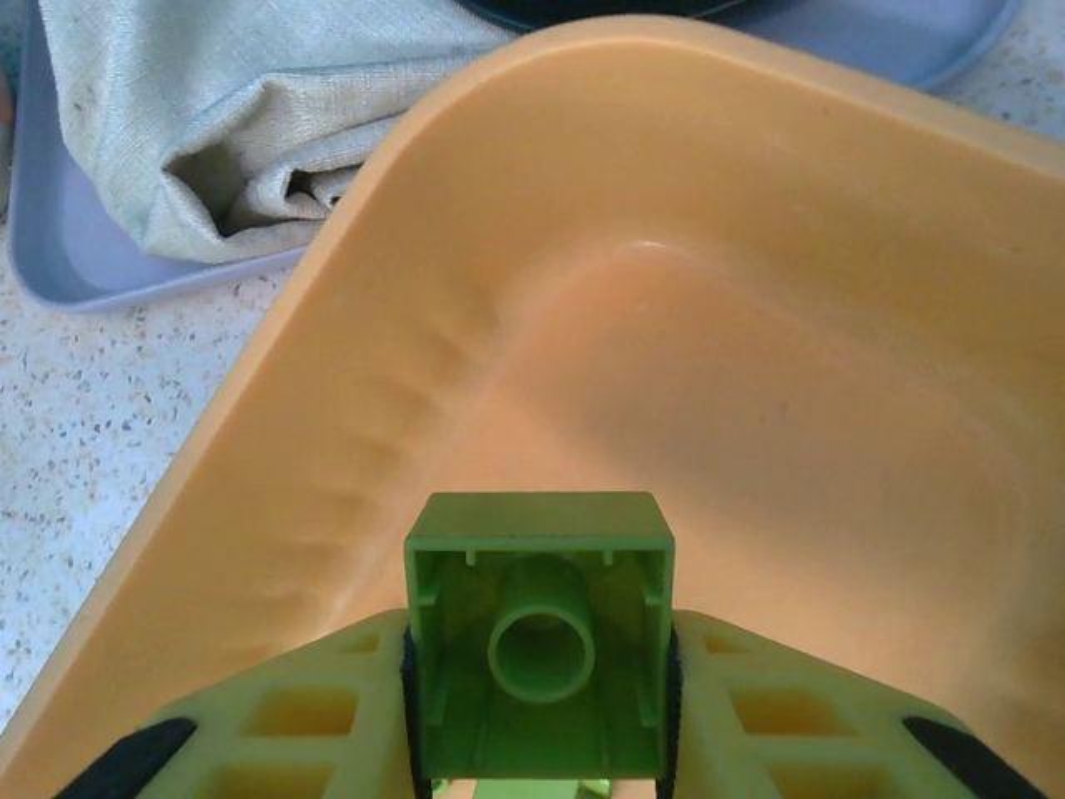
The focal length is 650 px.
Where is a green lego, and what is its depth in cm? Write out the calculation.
Pixel: (541, 591)
Edge pixels: (413, 635), (668, 635)
Apparent size = 668 - 413 = 255 px
Physical size ≈ 3.1 cm
Depth = focal length * physical size / apparent size = 650 * 3.1 / 255 = 7.9 cm
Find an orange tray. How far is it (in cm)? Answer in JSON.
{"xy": [696, 265], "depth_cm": 16.3}
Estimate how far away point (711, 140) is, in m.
0.124
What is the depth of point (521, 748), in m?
0.081
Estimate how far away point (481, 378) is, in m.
0.174
